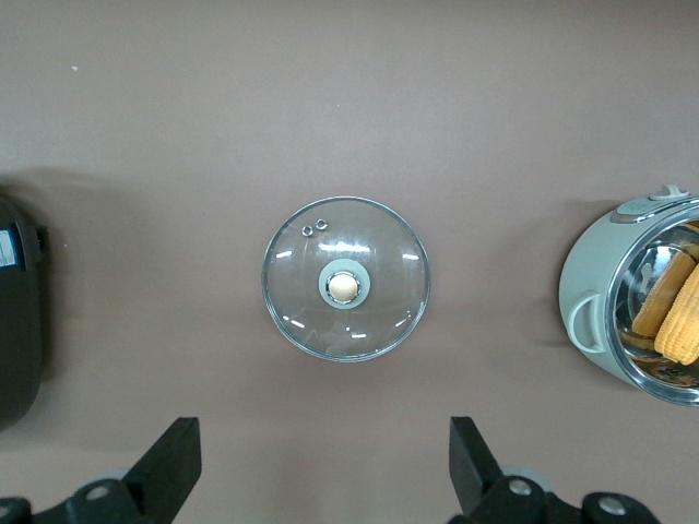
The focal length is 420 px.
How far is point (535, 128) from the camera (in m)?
0.577
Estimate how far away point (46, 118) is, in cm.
58.3
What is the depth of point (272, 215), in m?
0.598
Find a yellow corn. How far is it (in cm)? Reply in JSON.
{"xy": [678, 335], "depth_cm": 50.8}
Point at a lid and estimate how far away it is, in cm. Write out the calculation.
Location: (345, 273)
Endpoints: (262, 278), (428, 278)
Size in pixels = 428 − 262 = 166 px
True size ≈ 23.8 cm
Distance = focal length × true size ÷ size in pixels = 420 × 23.8 ÷ 166 = 60.2 cm
